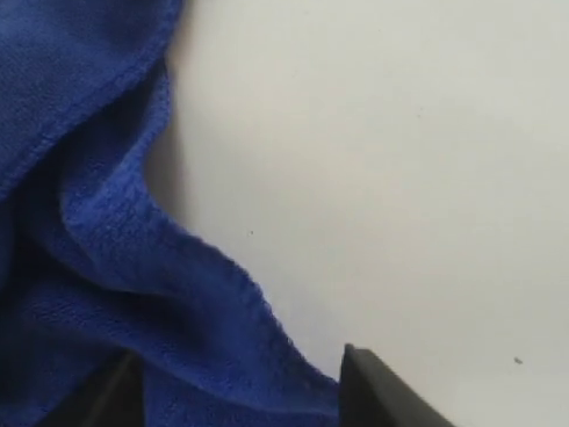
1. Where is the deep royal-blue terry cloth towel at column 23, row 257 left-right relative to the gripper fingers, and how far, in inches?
It comes to 2.3 inches left.
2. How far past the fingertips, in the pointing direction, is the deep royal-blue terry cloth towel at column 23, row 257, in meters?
Something like 0.045 meters.
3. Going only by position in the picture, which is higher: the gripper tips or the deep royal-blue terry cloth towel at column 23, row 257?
In the picture, the deep royal-blue terry cloth towel at column 23, row 257 appears higher than the gripper tips.
